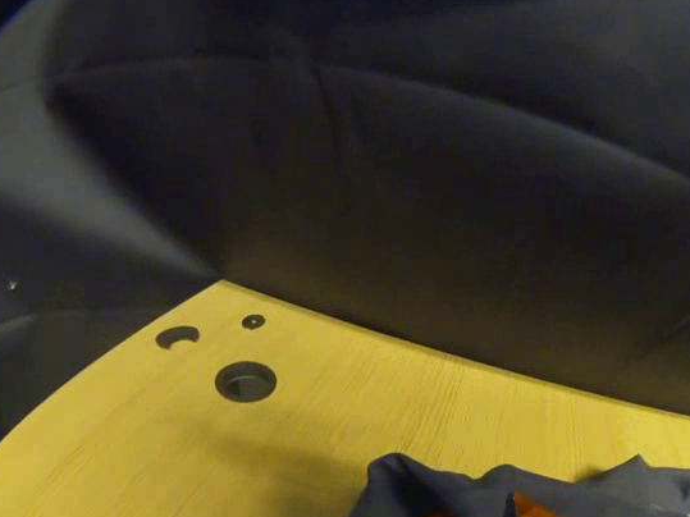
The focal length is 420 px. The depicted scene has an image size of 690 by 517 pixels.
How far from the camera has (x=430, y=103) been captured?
9.16 inches

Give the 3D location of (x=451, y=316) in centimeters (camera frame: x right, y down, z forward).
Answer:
(8.8, 5.5, 33.1)

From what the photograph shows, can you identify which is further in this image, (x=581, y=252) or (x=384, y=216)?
(x=384, y=216)

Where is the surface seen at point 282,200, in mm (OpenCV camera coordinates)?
(-54, -54, 335)

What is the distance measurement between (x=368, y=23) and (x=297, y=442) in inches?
12.63

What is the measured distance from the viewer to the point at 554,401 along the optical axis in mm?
311

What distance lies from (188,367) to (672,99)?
42.6cm

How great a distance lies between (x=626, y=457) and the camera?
0.783 ft

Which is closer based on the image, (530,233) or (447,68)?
(447,68)

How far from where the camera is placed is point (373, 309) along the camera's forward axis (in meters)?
0.371

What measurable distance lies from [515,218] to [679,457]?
0.940ft

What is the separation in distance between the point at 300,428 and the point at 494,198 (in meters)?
0.233

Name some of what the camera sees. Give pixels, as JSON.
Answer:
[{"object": "wooden table", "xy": [123, 465]}]

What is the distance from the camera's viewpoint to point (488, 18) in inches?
7.39

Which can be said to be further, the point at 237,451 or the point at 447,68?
the point at 237,451

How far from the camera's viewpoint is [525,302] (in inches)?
11.31

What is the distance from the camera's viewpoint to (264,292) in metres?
0.430

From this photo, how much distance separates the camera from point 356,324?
15.62 inches
